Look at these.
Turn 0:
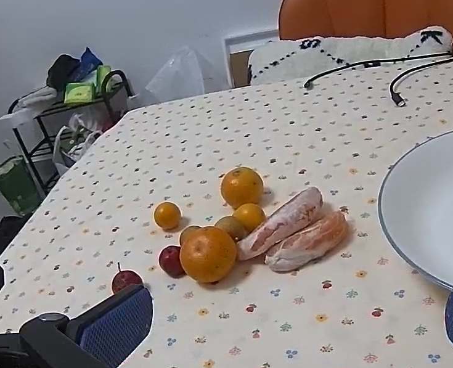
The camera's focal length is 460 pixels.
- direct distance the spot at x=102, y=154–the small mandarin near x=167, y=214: 25 cm
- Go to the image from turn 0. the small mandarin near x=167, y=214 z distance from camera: 43 cm
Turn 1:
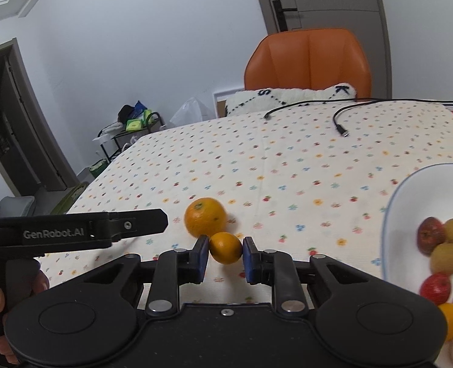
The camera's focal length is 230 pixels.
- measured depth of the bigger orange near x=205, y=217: 19 cm
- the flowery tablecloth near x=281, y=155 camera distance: 29 cm
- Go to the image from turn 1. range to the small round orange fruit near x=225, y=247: 13 cm
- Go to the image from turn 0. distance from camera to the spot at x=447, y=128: 44 cm
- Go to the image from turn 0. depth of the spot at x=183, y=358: 30 cm
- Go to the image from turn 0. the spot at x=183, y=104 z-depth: 71 cm
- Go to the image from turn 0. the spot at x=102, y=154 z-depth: 64 cm
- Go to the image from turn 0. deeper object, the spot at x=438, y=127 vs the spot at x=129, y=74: the spot at x=129, y=74
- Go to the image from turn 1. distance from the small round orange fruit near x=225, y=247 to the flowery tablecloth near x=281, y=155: 19 cm
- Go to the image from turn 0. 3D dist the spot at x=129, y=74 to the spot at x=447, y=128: 187 cm
